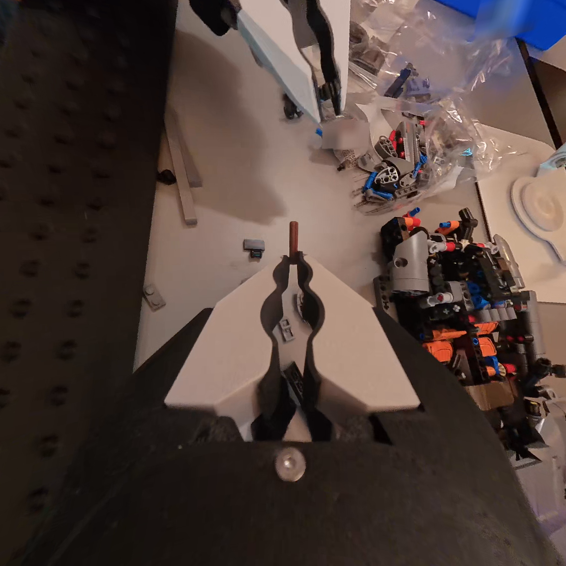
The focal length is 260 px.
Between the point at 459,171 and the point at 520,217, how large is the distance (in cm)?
11.0

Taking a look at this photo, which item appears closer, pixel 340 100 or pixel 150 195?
pixel 340 100

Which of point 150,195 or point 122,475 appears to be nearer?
point 122,475

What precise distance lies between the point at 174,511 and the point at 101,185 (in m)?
0.18

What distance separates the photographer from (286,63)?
0.14m

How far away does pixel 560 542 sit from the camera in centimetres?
19.8

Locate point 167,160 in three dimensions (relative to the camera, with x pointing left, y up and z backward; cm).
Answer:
(8.9, 9.5, -20.6)

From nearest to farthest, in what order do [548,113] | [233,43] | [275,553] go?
1. [275,553]
2. [233,43]
3. [548,113]

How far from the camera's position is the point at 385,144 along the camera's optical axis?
261 millimetres

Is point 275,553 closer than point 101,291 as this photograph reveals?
Yes

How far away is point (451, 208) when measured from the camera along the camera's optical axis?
271mm

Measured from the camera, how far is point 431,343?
198 millimetres

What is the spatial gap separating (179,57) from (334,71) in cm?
16.7

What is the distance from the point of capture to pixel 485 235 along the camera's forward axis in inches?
10.79

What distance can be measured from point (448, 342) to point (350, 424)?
0.616 feet

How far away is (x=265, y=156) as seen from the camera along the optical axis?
23.1 centimetres

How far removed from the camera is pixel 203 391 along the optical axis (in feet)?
0.22

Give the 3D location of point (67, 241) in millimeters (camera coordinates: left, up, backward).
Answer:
(122, 23, -155)

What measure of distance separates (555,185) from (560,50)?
351 millimetres

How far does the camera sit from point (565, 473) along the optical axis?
17.0 centimetres

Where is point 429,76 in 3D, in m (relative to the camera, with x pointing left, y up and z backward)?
(-0.185, 0.259, -0.322)

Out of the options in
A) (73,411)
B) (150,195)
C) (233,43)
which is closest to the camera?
(73,411)

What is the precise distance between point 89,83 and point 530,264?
426 millimetres
